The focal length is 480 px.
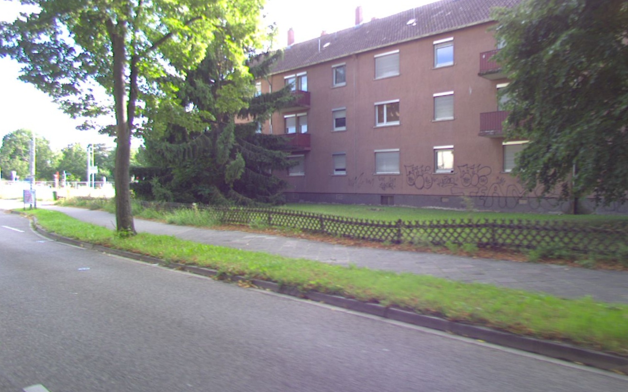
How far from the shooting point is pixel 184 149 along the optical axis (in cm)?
2527

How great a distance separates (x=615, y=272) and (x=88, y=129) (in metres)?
13.6

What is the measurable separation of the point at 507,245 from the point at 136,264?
25.4 ft

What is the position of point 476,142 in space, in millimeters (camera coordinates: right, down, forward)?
(8097, -2592, 23066)

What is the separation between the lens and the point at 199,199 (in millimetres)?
25530

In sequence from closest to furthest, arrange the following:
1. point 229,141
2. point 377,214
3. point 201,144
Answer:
point 377,214
point 229,141
point 201,144

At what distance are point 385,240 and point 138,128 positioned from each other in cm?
841

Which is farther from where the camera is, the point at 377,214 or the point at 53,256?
the point at 377,214

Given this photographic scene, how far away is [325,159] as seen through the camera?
103 feet

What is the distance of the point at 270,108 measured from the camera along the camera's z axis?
2748 cm

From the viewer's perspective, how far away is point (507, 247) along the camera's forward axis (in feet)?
29.6

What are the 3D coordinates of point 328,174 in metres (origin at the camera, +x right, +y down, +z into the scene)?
(0.97, -1.37, 30.96)

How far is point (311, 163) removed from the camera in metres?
32.1

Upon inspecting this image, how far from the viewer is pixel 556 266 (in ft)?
26.0

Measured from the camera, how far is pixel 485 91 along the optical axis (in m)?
22.7

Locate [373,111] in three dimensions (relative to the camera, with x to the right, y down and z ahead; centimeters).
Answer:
(360, -489, 2807)

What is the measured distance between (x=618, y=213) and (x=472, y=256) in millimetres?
13249

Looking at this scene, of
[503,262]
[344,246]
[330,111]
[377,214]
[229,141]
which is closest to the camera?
[503,262]

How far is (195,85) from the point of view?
27.4 m

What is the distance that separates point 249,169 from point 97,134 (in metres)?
13.1

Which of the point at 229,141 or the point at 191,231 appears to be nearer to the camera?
the point at 191,231

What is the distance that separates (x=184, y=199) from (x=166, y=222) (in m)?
7.61

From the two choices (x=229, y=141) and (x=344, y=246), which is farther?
(x=229, y=141)
